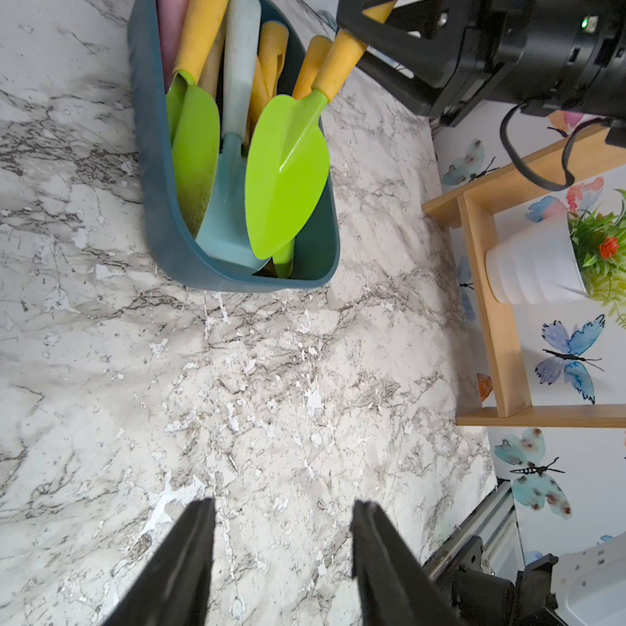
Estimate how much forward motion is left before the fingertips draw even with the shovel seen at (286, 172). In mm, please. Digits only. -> 215
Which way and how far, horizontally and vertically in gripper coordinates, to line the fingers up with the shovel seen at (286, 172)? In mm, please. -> 3 to the right, 61 up
